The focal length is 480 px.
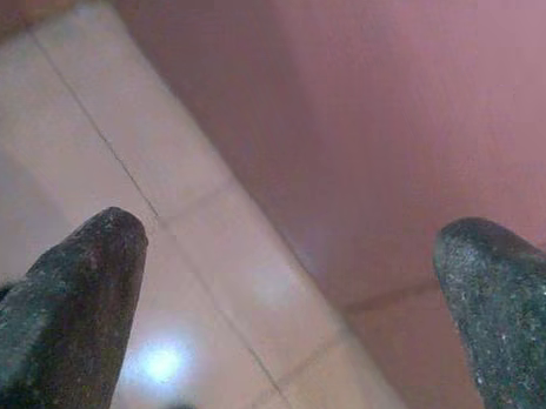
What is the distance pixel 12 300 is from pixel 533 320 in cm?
7.4

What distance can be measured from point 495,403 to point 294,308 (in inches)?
25.77

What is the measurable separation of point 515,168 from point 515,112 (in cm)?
3.5

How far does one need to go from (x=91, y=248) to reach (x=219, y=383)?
0.65m

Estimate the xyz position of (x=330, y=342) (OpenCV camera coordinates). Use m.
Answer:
(0.086, 0.208, 0.714)

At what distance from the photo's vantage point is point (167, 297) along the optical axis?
0.70m

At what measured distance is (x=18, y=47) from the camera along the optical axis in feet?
2.69

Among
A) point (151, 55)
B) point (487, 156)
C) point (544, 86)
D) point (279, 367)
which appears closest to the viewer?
point (544, 86)

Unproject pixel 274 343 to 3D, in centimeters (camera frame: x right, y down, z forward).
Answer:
(0.2, 20.7, 70.3)

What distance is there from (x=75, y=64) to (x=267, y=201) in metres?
0.46

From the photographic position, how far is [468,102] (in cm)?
26.5

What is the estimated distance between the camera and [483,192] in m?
0.29

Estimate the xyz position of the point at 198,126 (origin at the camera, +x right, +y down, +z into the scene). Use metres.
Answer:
(-0.123, -0.129, 0.776)

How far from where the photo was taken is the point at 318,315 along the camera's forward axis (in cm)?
72.5

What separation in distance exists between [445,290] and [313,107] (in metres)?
0.33

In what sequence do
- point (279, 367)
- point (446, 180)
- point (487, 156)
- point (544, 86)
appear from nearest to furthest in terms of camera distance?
point (544, 86) < point (487, 156) < point (446, 180) < point (279, 367)

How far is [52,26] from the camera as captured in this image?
0.81m

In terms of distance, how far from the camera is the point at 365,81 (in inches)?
13.03

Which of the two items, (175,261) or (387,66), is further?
(175,261)

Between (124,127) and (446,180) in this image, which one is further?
(124,127)

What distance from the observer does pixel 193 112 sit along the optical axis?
74.7 cm

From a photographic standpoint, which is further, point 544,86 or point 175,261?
point 175,261

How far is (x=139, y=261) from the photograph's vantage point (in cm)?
9.9
